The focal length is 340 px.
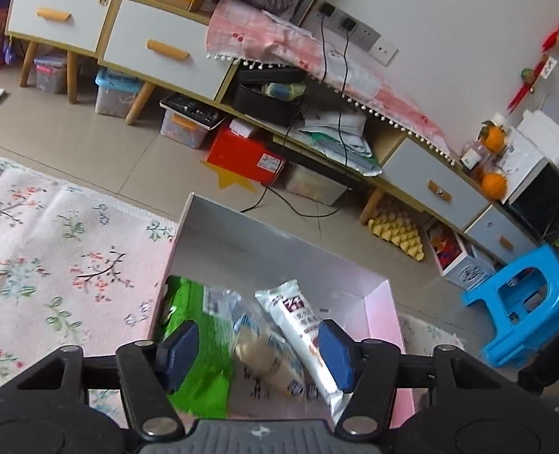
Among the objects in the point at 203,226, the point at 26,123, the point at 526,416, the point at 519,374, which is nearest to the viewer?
the point at 526,416

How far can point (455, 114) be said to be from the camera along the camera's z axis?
1115 mm

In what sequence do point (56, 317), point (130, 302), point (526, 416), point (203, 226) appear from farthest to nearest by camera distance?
point (203, 226) > point (130, 302) > point (56, 317) > point (526, 416)

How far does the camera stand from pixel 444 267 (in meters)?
1.265

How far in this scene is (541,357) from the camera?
0.769 meters

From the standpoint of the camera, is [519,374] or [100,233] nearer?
[100,233]

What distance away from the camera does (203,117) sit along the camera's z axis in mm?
901

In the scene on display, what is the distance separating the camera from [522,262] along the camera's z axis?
1.071 meters

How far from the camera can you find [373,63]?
3.364 feet

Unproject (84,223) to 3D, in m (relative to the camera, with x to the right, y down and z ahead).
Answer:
(-0.169, -0.005, 0.262)

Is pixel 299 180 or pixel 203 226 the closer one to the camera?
pixel 203 226

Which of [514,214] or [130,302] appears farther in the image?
[514,214]

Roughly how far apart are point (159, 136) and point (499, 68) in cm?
123.4

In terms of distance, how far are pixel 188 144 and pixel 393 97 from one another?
624 millimetres

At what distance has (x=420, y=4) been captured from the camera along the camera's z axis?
2.859 feet

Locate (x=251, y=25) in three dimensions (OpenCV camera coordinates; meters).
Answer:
(-0.063, -0.520, 0.759)

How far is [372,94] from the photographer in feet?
2.855

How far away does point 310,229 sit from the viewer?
39.14 inches

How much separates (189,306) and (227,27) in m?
0.760

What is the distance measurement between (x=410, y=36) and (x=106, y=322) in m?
1.173

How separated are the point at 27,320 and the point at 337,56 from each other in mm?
915

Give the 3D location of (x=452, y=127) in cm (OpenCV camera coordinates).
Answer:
(66.9, -39.0, 114.5)

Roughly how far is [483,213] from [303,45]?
844mm
